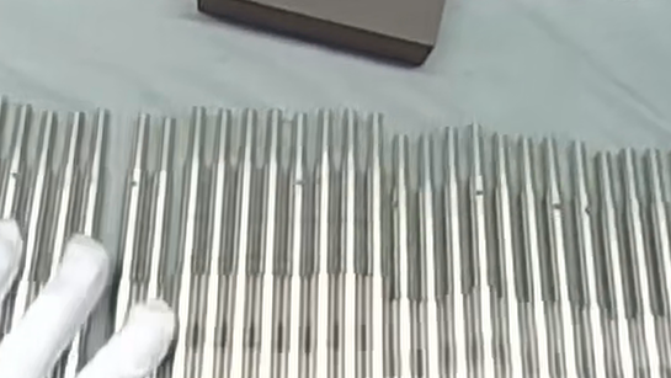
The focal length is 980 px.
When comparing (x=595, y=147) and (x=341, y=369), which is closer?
(x=341, y=369)

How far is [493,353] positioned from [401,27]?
12.9cm

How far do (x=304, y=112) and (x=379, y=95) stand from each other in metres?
0.03

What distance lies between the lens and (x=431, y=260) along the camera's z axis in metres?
0.37

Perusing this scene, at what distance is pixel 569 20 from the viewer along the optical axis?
426 millimetres

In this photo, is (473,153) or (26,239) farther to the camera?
(473,153)

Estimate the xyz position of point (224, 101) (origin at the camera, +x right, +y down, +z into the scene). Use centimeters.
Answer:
(-4.4, -3.5, 38.7)

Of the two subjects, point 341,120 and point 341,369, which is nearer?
point 341,369

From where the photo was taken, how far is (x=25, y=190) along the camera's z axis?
1.171 ft

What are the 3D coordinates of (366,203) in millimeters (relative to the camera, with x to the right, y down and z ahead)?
(11, 6, 376)

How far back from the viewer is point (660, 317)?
1.229ft

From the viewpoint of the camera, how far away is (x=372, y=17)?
1.277ft

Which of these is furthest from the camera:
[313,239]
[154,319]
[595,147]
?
[595,147]

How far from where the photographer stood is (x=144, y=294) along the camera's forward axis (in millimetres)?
347

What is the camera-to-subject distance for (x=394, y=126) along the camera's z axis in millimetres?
392

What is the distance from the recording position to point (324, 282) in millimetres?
360

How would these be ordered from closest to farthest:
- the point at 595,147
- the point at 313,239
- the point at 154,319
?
the point at 154,319
the point at 313,239
the point at 595,147

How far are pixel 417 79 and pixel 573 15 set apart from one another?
0.08 m

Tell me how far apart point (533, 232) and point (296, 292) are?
9.5 centimetres

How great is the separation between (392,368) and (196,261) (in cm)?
8.0

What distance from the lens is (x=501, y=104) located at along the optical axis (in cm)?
40.5

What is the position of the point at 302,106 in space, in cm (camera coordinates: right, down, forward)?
(-1.3, -3.3, 39.0)

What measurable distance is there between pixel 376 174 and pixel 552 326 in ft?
0.28
